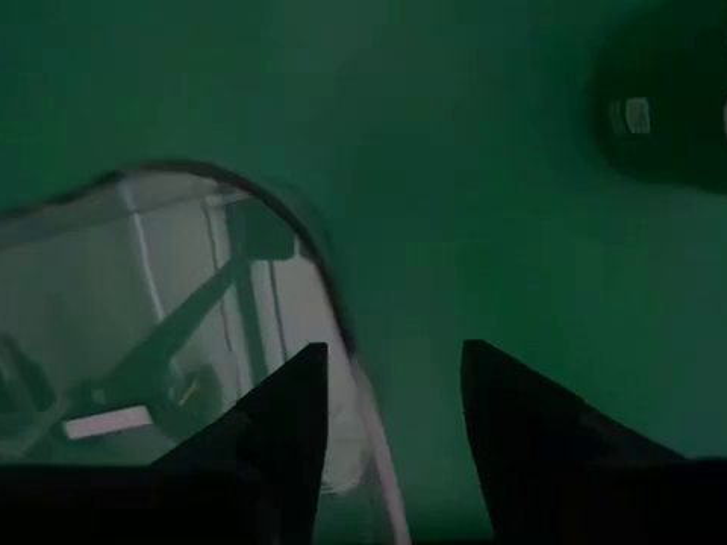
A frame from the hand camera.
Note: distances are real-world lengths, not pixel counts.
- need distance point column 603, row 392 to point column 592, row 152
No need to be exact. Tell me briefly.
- Close to 98 mm.
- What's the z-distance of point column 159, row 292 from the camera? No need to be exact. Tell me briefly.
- Roughly 196 mm.
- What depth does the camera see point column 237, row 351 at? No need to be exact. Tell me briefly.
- I'd say 203 mm.
